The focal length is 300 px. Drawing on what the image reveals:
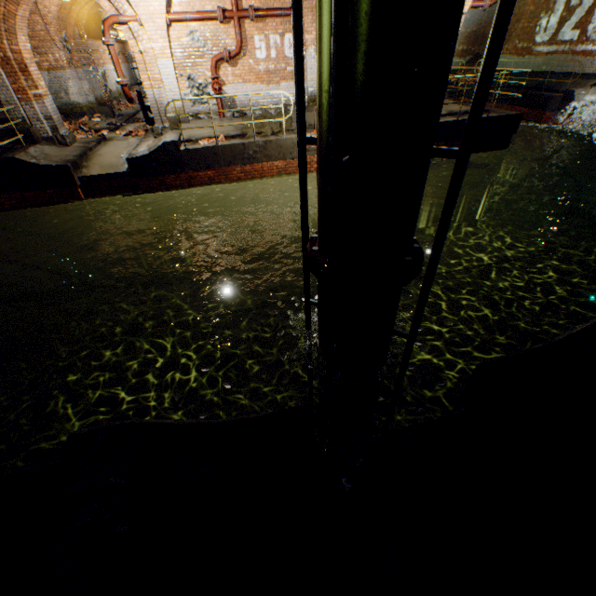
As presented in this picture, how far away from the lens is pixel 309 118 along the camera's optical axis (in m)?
11.3

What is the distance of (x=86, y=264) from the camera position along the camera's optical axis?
36.6 feet

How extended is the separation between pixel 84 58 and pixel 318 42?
19.9 metres

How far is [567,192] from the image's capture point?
1485cm

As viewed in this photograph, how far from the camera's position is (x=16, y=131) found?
10.0 meters

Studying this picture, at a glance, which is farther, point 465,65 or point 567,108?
point 465,65

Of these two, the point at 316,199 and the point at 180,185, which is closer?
the point at 180,185

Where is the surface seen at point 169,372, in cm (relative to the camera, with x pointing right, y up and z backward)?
(-406, -236, -939)

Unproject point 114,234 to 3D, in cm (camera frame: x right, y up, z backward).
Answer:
(-673, 233, -1091)

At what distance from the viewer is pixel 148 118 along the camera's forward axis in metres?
12.2

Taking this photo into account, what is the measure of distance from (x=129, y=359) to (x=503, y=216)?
18751mm

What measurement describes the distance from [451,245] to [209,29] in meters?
12.2

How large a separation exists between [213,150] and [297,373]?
7.68 metres

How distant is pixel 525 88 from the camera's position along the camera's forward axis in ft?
54.1

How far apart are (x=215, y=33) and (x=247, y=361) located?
10.7 meters

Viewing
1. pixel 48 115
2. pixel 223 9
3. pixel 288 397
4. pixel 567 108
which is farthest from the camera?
pixel 567 108

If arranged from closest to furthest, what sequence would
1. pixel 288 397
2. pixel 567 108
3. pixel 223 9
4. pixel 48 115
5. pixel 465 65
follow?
pixel 288 397 → pixel 223 9 → pixel 48 115 → pixel 567 108 → pixel 465 65

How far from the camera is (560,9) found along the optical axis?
1551 centimetres

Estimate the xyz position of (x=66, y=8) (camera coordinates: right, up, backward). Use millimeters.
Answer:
(-9719, 12144, -12516)

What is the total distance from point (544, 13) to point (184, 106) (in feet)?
66.5

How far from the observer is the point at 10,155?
348 inches

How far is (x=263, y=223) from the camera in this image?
11.8m

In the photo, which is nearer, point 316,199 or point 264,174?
point 264,174
